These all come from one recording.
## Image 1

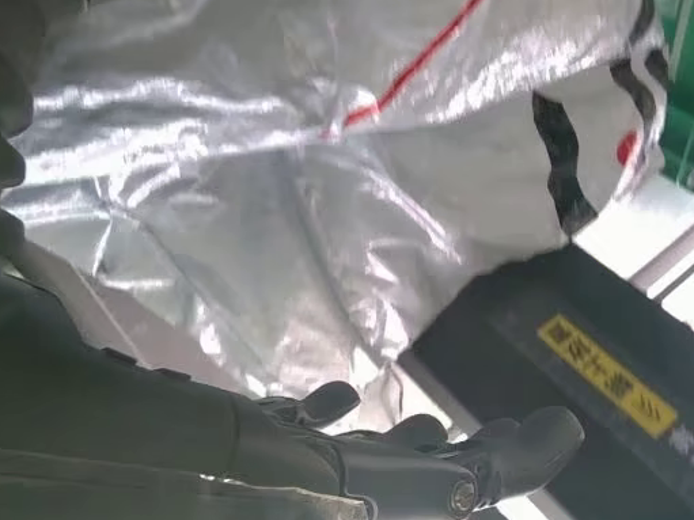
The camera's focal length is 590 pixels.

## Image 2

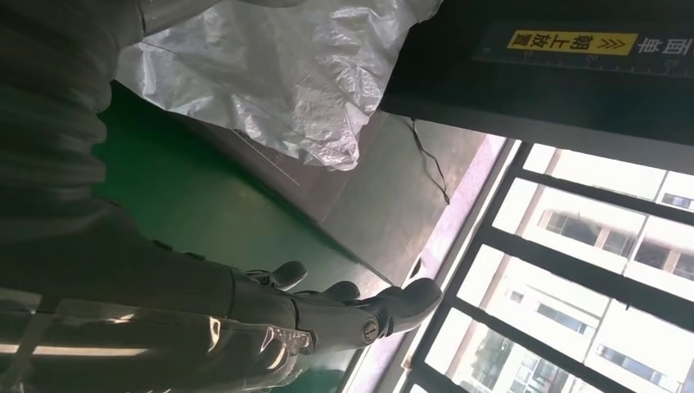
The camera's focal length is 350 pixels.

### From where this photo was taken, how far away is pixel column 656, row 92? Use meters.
Around 0.240 m.

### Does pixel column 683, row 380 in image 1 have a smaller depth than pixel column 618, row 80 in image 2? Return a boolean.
False

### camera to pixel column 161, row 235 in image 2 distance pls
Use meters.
Around 0.299 m.

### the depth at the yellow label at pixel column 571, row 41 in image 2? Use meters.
Around 0.287 m.

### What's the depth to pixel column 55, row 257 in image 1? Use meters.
Around 0.282 m.

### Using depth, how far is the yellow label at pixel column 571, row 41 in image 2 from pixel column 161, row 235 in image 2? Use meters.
Around 0.379 m.

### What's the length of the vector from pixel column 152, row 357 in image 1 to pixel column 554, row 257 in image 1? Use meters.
Around 0.261 m.

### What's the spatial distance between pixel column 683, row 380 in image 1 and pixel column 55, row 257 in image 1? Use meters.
Around 0.333 m.

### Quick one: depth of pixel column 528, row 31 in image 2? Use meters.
Around 0.312 m.

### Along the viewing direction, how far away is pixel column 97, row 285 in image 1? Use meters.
Around 0.302 m.

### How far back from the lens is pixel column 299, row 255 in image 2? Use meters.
Around 0.434 m.

